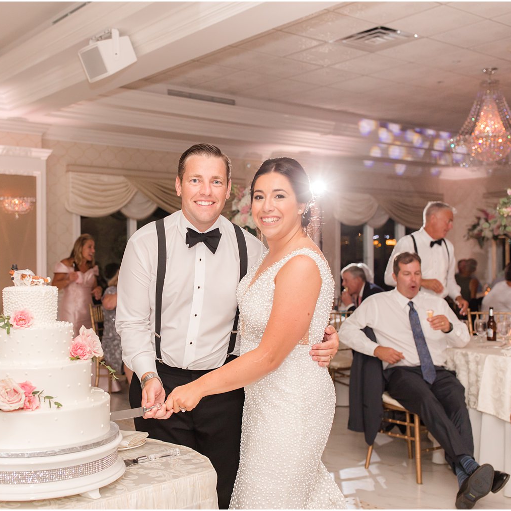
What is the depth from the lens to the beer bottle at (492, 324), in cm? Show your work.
Opposite edges: (492, 307), (491, 341)
Physical size parallel to the image plane ≈ 26.3 cm
Size in the image = √((492 − 491)² + (341 − 307)²) = 34 px
Focal length ≈ 670 px
Depth = focal length × physical size / size in the image = 670 × 26.3 / 34 = 518.3 cm
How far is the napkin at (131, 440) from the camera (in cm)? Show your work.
Opposite edges: (118, 450), (148, 434)
Physical size parallel to the image plane ≈ 11.5 cm
Size in the image = √((148 − 118)² + (450 − 434)²) = 34 px
Depth = focal length × physical size / size in the image = 670 × 11.5 / 34 = 226.6 cm
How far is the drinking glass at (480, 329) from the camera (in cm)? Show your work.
Opposite edges: (480, 318), (480, 340)
Physical size parallel to the image plane ≈ 16.6 cm
Size in the image = 340 − 318 = 22 px
Depth = focal length × physical size / size in the image = 670 × 16.6 / 22 = 505.5 cm
